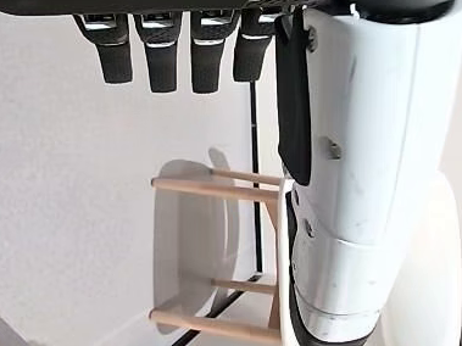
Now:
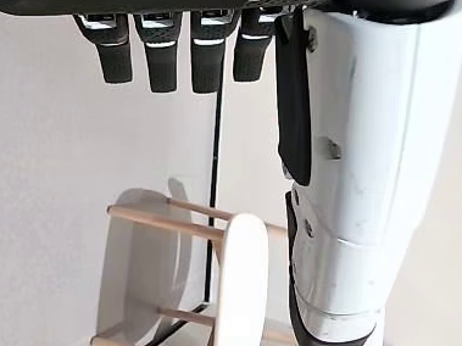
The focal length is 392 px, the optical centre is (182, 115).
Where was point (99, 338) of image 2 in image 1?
[157, 311]
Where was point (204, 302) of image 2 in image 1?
[257, 273]
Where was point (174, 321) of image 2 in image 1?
[230, 291]
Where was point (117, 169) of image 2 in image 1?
[157, 140]
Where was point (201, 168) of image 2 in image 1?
[241, 136]
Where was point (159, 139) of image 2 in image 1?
[195, 107]
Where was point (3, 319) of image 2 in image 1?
[61, 296]
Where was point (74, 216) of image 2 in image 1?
[120, 189]
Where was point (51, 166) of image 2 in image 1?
[91, 139]
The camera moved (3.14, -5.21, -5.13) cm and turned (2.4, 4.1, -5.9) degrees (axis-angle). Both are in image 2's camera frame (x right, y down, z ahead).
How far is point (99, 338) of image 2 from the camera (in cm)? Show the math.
Same point in image 1: (157, 311)
Lens distortion: small
Without the rotation = (157, 311) rotated by (-2.4, -4.1, 5.9) degrees = (106, 329)
Disparity in y = 329 - 338 = -9 px, too small to triangulate
Depth by eye ≈ 104.9 cm
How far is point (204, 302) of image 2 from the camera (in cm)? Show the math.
Same point in image 1: (257, 273)
Lens distortion: small
Without the rotation = (257, 273) rotated by (-2.4, -4.1, 5.9) degrees = (212, 296)
Disparity in x = 212 - 204 = 8 px, too small to triangulate
Depth by eye ≈ 156.8 cm
